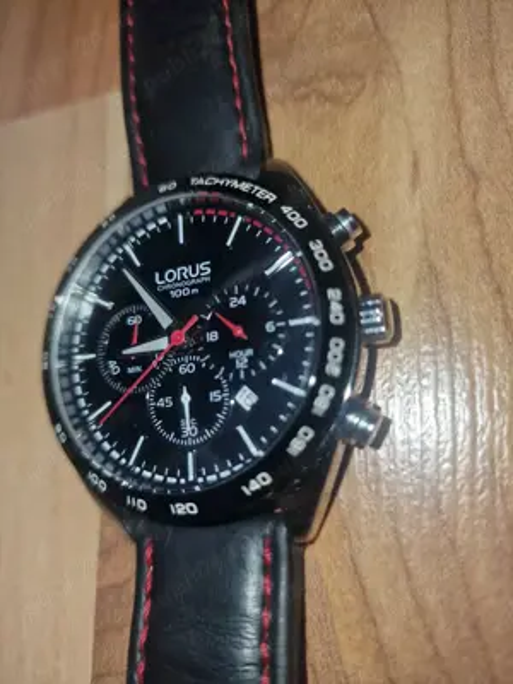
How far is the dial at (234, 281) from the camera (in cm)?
5.5
